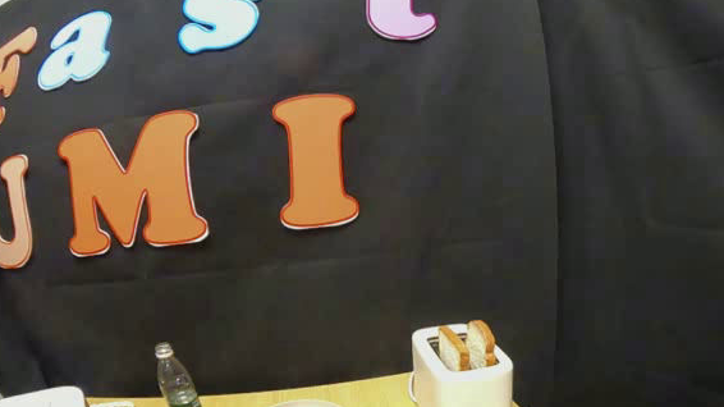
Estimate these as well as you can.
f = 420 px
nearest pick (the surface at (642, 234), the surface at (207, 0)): the surface at (642, 234)
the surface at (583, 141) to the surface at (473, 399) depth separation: 321 mm
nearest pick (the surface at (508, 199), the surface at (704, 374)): the surface at (704, 374)
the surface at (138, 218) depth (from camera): 766 mm
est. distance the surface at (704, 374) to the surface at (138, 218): 1144 mm
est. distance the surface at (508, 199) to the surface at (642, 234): 299 mm
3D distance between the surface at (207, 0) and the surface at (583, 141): 906 mm
